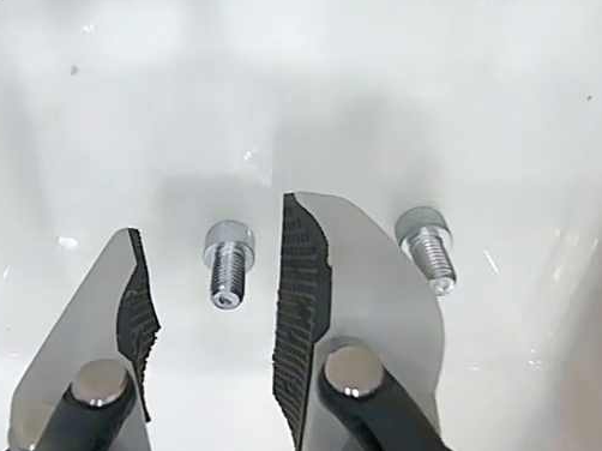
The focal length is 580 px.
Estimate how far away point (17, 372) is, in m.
0.181
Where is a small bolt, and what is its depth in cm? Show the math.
Pixel: (223, 263)
Edges: (229, 220), (229, 310)
Span in pixels = 310 - 220 = 90 px
Real span ~ 2.3 cm
Depth = focal length * real span / span in pixels = 580 * 2.3 / 90 = 14.8 cm
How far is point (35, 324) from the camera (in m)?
0.168
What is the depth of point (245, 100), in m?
0.122
